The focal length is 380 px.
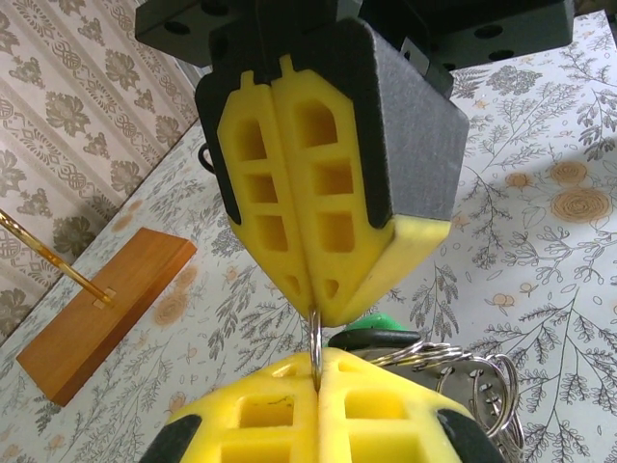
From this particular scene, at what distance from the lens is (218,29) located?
0.304 feet

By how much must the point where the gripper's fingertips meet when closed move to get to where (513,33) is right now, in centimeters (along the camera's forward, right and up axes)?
(0.0, 4.9, 8.5)

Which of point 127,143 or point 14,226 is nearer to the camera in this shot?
point 14,226

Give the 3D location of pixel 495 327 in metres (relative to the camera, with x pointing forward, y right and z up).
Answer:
(0.258, 0.127, -0.066)

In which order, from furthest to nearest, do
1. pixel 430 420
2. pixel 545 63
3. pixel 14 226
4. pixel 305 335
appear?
pixel 545 63
pixel 14 226
pixel 305 335
pixel 430 420

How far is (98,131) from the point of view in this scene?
638mm

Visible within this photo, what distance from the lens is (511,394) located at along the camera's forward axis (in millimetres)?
213

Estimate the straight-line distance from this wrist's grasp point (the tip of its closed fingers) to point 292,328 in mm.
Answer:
239

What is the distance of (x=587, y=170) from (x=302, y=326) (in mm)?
277

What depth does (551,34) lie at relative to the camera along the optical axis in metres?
0.09

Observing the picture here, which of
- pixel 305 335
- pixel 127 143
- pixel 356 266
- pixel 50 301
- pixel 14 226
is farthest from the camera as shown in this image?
pixel 127 143

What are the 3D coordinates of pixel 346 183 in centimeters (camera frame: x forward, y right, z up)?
(8.4, 0.8, 1.1)

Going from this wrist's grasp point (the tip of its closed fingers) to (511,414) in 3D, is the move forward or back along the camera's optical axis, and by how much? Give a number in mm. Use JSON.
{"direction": "forward", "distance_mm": 115}

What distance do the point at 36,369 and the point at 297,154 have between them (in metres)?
0.47

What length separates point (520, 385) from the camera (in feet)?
0.75

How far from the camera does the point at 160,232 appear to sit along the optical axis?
497 mm

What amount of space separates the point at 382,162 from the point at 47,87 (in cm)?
68.8

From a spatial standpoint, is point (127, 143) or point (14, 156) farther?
point (127, 143)

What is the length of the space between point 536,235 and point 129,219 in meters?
0.57

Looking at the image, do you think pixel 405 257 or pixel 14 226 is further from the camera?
pixel 14 226

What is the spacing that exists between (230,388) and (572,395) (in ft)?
0.74

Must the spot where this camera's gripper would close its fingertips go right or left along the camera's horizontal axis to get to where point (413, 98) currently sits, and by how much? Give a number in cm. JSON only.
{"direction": "right", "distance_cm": 1.9}

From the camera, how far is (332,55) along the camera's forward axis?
2.82 inches

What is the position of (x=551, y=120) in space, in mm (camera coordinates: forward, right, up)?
(374, 242, 113)

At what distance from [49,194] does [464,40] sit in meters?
0.65

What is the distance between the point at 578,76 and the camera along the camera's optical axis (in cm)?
40.3

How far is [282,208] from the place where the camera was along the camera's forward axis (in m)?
0.09
